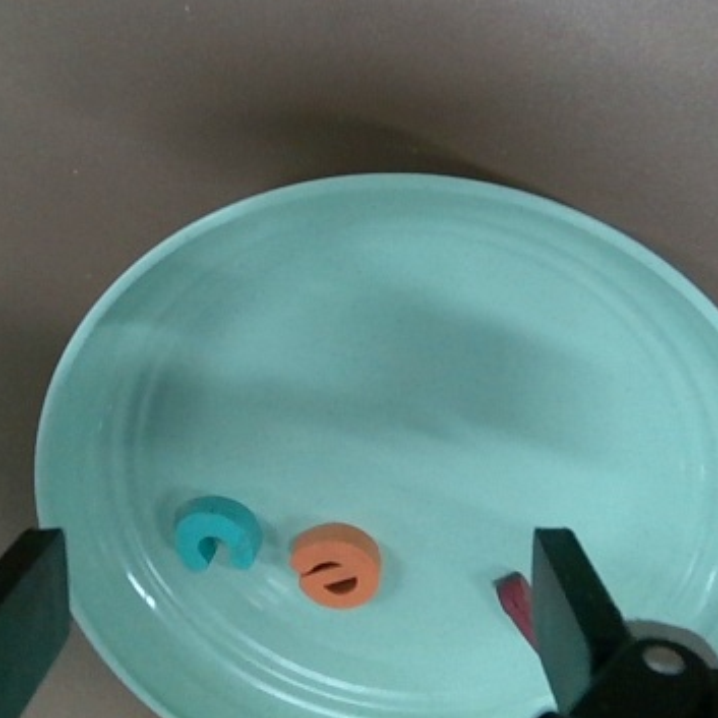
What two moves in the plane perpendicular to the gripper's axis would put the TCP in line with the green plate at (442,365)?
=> 3.5 centimetres right; 2.6 centimetres up.
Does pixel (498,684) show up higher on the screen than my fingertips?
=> No.
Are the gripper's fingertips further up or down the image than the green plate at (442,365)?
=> Down.
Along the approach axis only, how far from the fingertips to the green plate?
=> About 5.1 centimetres.
